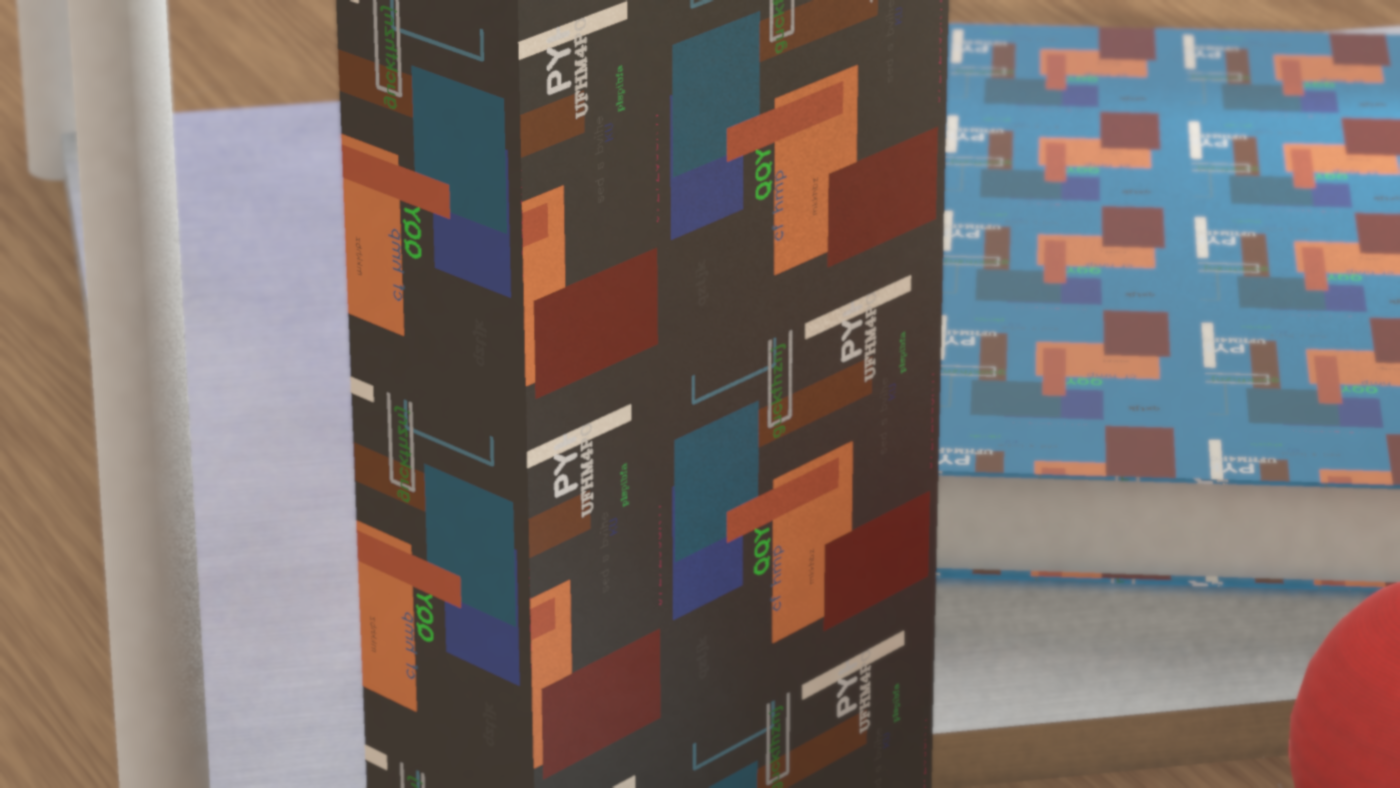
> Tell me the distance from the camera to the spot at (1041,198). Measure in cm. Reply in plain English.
It's about 94.3 centimeters away.
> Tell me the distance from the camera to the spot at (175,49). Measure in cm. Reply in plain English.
It's about 111.2 centimeters away.
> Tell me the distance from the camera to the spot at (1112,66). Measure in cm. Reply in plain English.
It's about 101.0 centimeters away.
